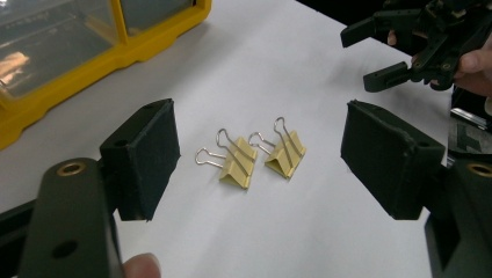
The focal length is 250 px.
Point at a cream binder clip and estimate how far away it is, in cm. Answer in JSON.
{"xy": [238, 166], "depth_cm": 22.5}
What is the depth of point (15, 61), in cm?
19.0
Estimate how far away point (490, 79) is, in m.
0.28
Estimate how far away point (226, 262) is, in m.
0.19
